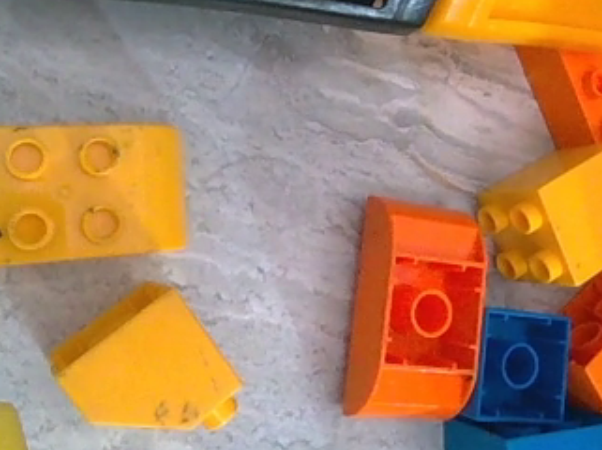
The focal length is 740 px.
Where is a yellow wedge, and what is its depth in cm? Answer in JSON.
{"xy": [147, 360], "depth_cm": 16.3}
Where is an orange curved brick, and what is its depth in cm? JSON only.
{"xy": [419, 310], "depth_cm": 20.7}
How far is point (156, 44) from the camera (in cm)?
20.2
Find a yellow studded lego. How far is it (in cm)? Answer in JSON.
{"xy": [47, 195], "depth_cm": 16.9}
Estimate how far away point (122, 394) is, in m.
0.160
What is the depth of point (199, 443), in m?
0.197
